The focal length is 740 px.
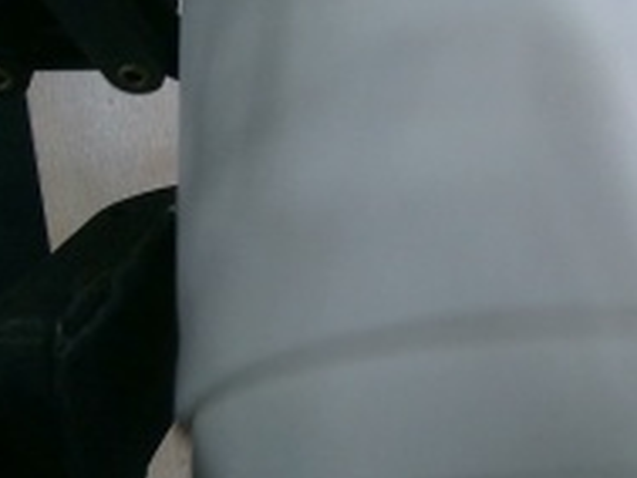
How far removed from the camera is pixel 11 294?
0.244 feet

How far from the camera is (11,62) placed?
12.1cm

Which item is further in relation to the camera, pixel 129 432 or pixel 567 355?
pixel 129 432

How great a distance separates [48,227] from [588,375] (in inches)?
6.94

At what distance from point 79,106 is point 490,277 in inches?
6.62

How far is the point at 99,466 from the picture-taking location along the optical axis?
74 mm

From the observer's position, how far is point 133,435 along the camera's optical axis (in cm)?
8.0

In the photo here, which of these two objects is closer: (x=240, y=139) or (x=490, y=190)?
(x=490, y=190)

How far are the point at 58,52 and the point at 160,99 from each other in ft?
0.227

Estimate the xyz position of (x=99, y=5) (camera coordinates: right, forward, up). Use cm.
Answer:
(-3.2, 11.1, 3.5)

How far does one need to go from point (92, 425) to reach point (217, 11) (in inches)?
1.63

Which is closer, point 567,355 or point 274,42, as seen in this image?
point 567,355

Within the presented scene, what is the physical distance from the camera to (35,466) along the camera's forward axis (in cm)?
7.0

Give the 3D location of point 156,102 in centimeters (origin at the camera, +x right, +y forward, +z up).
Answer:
(-4.1, 19.5, 3.6)

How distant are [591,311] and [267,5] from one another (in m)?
0.049

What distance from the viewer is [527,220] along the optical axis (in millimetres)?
55

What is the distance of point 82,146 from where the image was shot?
0.200 m

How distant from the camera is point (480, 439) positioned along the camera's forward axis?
52mm

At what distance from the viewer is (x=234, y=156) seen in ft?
0.252

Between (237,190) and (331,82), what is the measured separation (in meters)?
0.016

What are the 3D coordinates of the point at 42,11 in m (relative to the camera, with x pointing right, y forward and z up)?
(-0.044, 0.122, 0.037)
